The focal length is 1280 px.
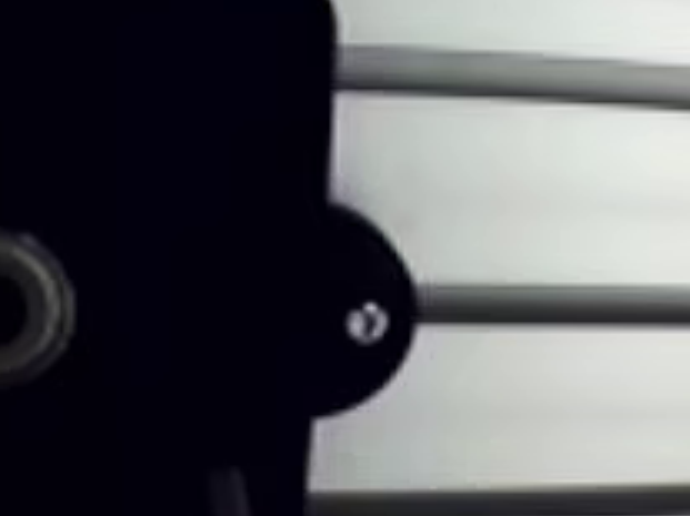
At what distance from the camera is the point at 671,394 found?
0.29 meters

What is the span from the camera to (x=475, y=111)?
0.26m

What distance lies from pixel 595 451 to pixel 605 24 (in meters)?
0.10

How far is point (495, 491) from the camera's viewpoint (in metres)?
0.30

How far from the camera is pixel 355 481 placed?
0.28m

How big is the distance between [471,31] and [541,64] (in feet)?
0.06

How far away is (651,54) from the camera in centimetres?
26.6

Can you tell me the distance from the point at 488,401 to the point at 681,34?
0.09 m

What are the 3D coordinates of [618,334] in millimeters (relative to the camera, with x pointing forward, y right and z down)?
(287, 62, 17)

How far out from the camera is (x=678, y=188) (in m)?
0.28

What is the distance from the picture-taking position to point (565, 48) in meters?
0.26

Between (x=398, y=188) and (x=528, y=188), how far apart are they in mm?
29

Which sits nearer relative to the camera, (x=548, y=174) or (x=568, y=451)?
(x=548, y=174)

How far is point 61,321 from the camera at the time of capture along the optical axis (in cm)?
24.5

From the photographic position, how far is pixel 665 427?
296mm

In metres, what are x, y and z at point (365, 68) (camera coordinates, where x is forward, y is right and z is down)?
(0.260, 0.005, -0.039)

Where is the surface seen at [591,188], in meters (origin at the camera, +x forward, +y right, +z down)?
(0.273, 0.054, -0.015)

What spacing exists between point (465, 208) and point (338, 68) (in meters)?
0.04

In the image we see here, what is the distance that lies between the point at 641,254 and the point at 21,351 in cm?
13.6
